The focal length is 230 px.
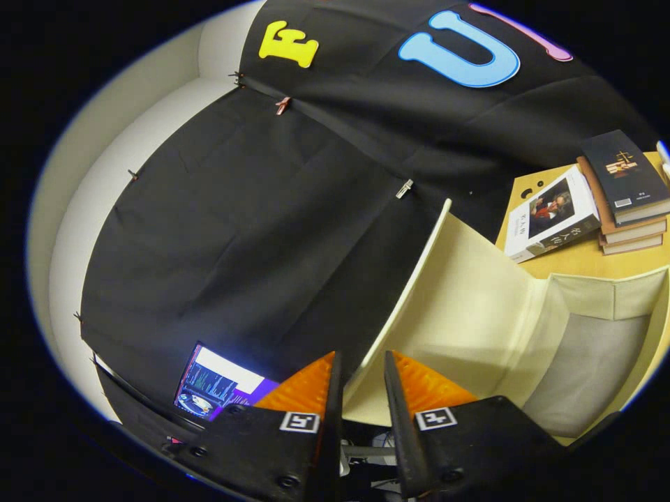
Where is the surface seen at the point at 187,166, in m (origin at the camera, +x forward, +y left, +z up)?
(0.819, 0.687, 0.440)

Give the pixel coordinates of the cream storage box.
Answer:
(609, 334)

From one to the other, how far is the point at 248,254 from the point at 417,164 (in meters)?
0.798

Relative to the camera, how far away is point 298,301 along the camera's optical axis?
81.8 centimetres

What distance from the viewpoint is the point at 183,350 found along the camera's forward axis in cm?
71.6

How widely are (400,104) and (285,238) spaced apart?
0.720m

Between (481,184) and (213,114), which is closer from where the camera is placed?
(481,184)

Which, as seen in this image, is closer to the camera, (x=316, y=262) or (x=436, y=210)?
(x=316, y=262)

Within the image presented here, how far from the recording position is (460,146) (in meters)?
0.660

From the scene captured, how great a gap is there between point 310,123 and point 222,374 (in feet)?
4.082

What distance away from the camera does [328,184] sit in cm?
90.3

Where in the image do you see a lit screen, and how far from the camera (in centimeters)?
(214, 383), 58.3 centimeters

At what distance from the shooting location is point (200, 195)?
81.5 centimetres

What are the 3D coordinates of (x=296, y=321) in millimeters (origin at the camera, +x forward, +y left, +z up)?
(805, 146, -298)

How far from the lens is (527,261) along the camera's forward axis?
1.310 feet

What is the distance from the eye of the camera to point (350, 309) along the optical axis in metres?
0.845

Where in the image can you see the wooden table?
[581, 262]

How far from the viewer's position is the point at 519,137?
17.63 inches

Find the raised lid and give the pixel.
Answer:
[462, 279]

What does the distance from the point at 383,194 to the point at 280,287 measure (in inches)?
23.62

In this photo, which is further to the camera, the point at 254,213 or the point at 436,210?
the point at 436,210
